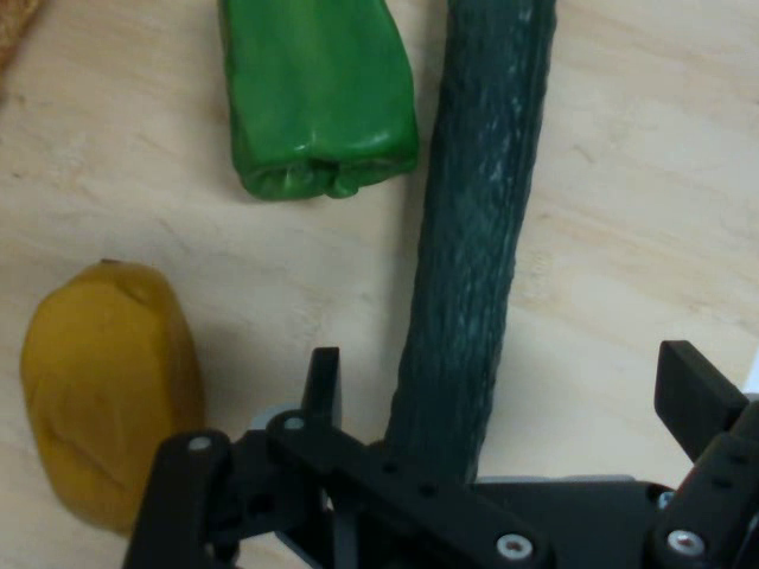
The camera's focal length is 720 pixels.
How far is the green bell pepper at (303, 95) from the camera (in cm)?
22.6
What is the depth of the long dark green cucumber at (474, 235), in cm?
25.0
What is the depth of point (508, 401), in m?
0.279
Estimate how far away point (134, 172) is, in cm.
28.2
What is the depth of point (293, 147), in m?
0.220
